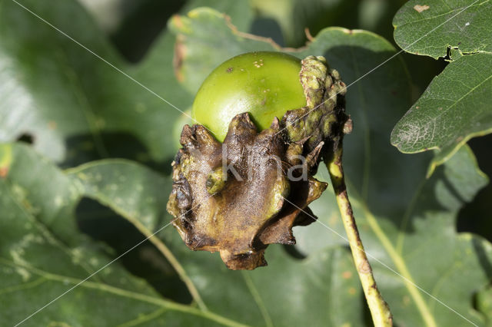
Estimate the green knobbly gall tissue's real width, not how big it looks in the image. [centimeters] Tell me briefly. The width across the green knobbly gall tissue works out to 1.8 centimetres.
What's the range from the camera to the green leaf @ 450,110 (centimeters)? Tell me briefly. The distance between the lens and the green leaf @ 450,110 is 9.4 centimetres.
